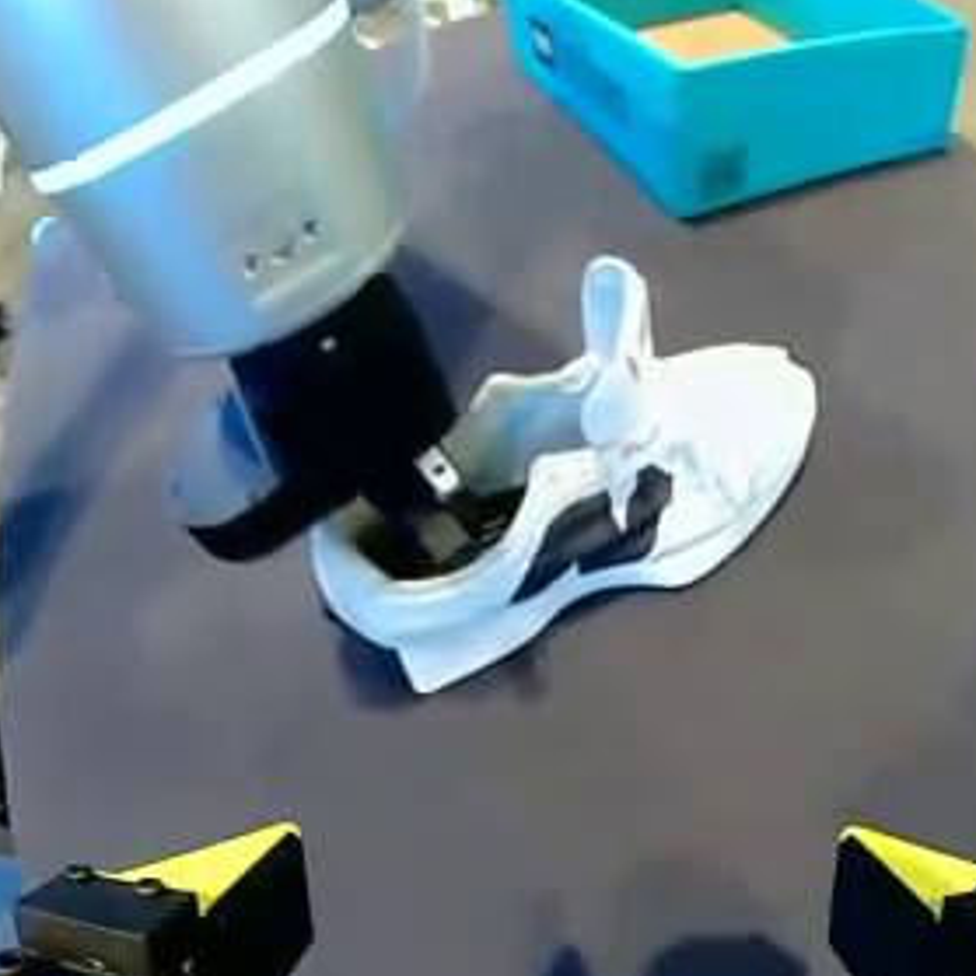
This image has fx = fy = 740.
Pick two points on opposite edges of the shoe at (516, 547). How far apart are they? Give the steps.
True size ~ 24.8 cm
Edge pixels: (400, 658), (727, 348)
Size in pixels = sqrt((727 - 400)**2 + (658 - 348)**2) = 451 px
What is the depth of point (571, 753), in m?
0.38
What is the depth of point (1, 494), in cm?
52.3
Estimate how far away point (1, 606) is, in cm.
47.0
